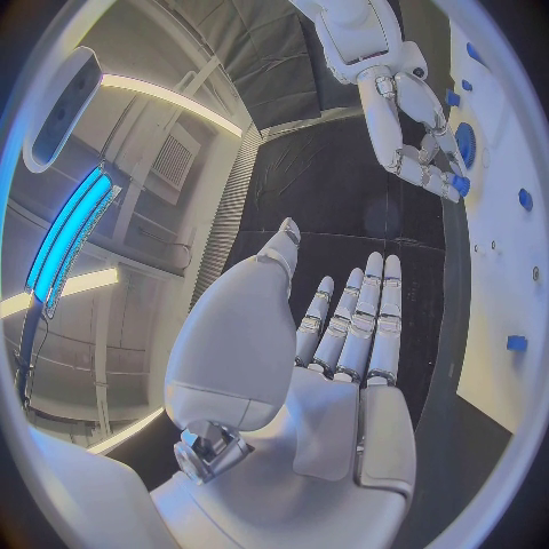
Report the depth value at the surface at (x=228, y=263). 132.4 centimeters
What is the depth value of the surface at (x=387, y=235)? 65.0 centimeters
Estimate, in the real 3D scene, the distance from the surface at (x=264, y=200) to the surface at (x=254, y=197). 14.9 centimeters
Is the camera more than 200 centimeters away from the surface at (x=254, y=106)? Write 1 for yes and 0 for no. 0
